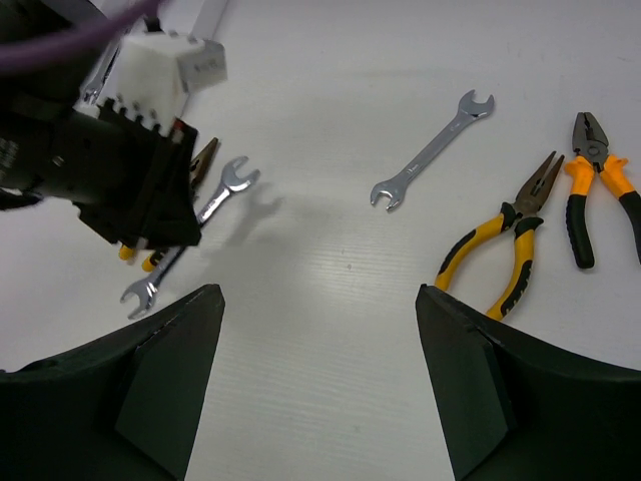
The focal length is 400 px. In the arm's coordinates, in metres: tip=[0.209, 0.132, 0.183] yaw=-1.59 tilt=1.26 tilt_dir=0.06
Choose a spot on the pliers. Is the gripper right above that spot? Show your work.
Pliers: at (535, 190)
Spot straight below the gripper: (378, 352)
Error right in the picture: about 0.139 m
Error up in the picture: about 0.124 m
Picture right, in the arm's axes = (cos(yaw), sin(yaw)) = (cos(-1.59), sin(-1.59)) = (-0.019, -1.000)
Picture up, in the arm's axes = (-sin(yaw), cos(yaw)) = (1.000, -0.019)
Move = error right * picture right + error up * picture up = 0.139 * (-0.019, -1.000) + 0.124 * (1.000, -0.019) = (0.121, -0.141) m
Target = tip + move = (0.209, 0.132) + (0.121, -0.141) = (0.330, -0.009) m
Length of the move = sqrt(0.121^2 + (-0.141)^2) = 0.186 m
Lined up (within 0.02 m)? 0.186 >= 0.02, so no
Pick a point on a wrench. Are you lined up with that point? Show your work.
Wrench: at (471, 110)
Spot straight below the gripper: (378, 352)
Error right in the picture: about 0.102 m
Error up in the picture: about 0.219 m
Picture right, in the arm's axes = (cos(yaw), sin(yaw)) = (cos(-1.59), sin(-1.59)) = (-0.019, -1.000)
Picture up, in the arm's axes = (-sin(yaw), cos(yaw)) = (1.000, -0.019)
Move = error right * picture right + error up * picture up = 0.102 * (-0.019, -1.000) + 0.219 * (1.000, -0.019) = (0.217, -0.106) m
Target = tip + move = (0.209, 0.132) + (0.217, -0.106) = (0.426, 0.026) m
Length of the move = sqrt(0.217^2 + (-0.106)^2) = 0.242 m
Lined up (within 0.02 m)? 0.242 >= 0.02, so no
